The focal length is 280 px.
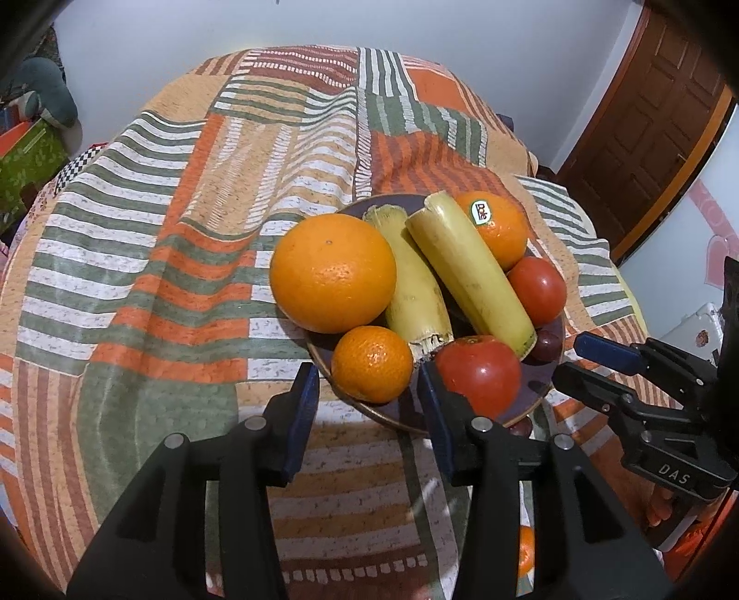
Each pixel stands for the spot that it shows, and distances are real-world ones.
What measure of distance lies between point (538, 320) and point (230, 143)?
334 millimetres

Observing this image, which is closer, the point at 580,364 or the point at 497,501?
the point at 497,501

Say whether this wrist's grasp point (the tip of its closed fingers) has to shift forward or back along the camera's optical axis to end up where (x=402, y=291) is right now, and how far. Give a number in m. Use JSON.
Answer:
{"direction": "forward", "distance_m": 0.023}

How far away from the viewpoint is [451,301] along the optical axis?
0.169m

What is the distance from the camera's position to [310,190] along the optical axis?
0.683ft

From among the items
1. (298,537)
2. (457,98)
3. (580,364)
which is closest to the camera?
(298,537)

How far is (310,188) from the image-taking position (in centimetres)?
20.8

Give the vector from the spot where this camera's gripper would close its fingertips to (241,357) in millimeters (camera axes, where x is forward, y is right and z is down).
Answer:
(9, -69, -3)

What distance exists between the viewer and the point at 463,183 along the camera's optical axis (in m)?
0.277

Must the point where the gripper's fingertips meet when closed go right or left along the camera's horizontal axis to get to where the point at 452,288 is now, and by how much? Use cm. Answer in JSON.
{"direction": "right", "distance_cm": 4.6}

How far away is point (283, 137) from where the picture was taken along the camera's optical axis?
0.909 feet

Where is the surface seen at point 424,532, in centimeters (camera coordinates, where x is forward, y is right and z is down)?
(10.6, 2.7, 11.9)

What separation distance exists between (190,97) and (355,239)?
34.3 centimetres

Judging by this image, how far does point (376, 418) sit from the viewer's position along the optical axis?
13.7cm

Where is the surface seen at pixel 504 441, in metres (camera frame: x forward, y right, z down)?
(0.066, 0.037, 0.040)

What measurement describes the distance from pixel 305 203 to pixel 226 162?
0.110m

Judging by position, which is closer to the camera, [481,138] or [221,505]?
[221,505]

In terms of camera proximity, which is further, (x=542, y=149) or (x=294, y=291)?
(x=542, y=149)

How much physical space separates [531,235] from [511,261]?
11.1 centimetres

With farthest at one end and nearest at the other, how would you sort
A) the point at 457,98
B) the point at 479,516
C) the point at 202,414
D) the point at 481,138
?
the point at 457,98 > the point at 481,138 > the point at 202,414 > the point at 479,516

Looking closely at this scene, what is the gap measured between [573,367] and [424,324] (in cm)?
8.8

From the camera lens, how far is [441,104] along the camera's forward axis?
0.395m

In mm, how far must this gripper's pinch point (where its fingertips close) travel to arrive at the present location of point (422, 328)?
34

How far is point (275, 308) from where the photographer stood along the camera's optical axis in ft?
0.518

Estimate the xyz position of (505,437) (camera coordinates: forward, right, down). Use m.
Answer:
(0.068, 0.039, 0.040)

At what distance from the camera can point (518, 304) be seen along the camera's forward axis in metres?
0.151

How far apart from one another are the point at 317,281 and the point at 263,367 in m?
0.058
